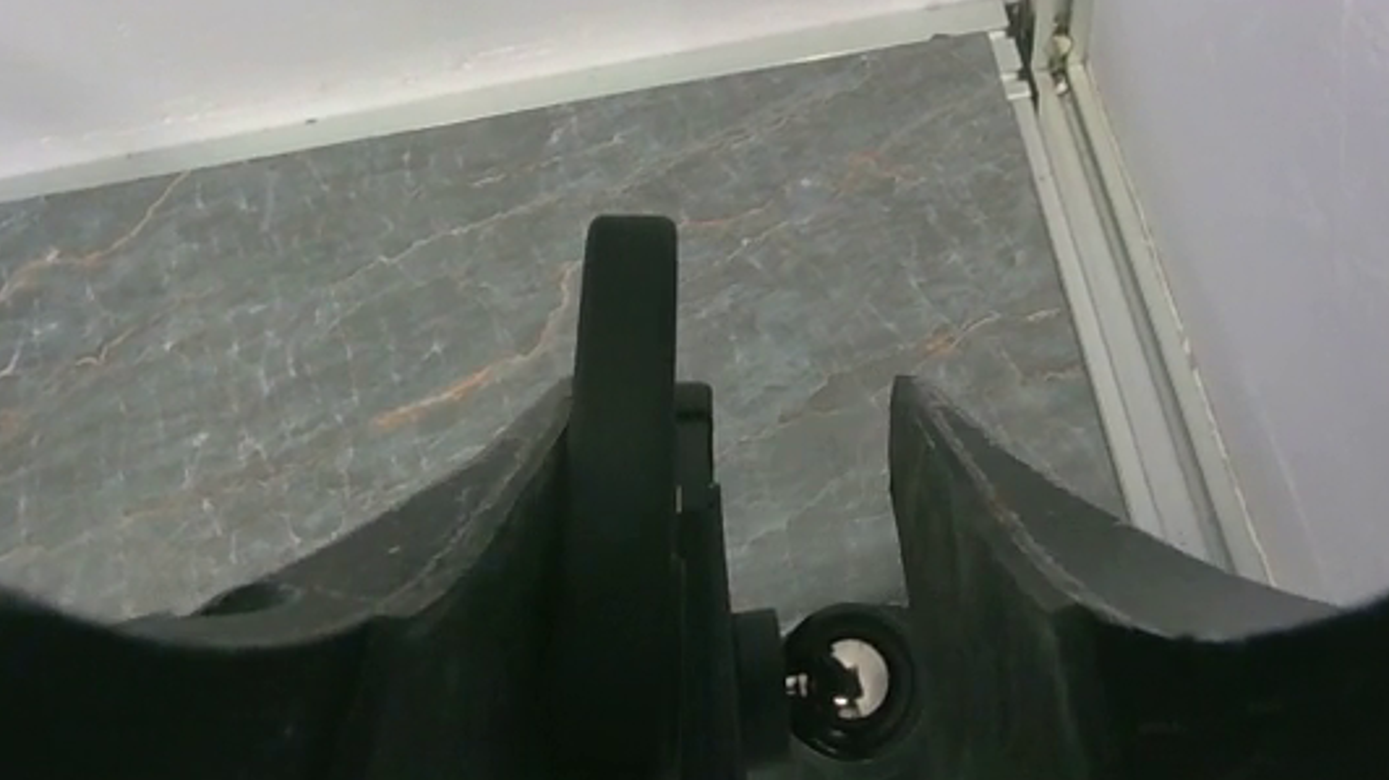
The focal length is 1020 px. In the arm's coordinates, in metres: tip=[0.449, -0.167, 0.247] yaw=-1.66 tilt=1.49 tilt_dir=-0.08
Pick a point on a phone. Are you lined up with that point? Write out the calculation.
Phone: pixel (622, 470)
Spot straight below the gripper: (851, 732)
Offset right in the picture ≈ -0.011 m
Offset up in the picture ≈ -0.022 m, ignoring height (the point only appears above the landing spot because of the viewpoint)
Picture right, in the arm's axes = (cos(yaw), sin(yaw)) = (cos(-1.66), sin(-1.66)) = (-0.089, -0.996)
Picture up, in the arm's axes = (-sin(yaw), cos(yaw)) = (0.996, -0.089)
Move = offset right × picture right + offset up × picture up = -0.011 × (-0.089, -0.996) + (-0.022) × (0.996, -0.089) = (-0.021, 0.013) m
New position = tip + move = (0.449, -0.167) + (-0.021, 0.013) = (0.428, -0.154) m
Length of the move = √((-0.021)² + 0.013²) = 0.025 m
Lined up (within 0.02 m)? 0.025 ≥ 0.02, so no
